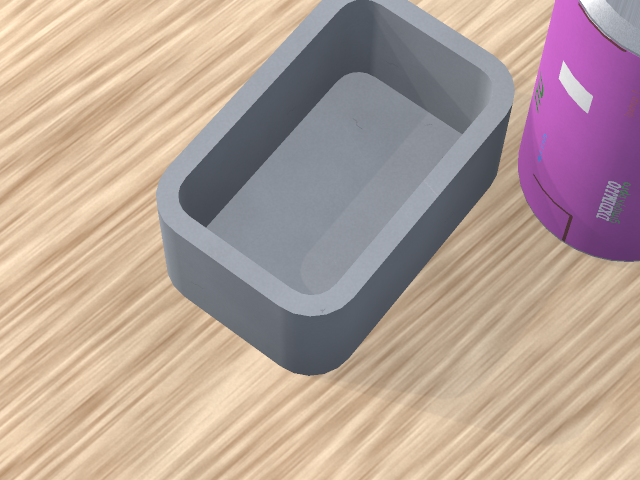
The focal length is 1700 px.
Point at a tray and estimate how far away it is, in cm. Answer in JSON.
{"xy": [333, 178], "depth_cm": 54.9}
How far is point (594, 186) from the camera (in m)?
0.500
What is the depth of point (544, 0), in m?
0.584
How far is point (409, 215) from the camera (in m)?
0.496
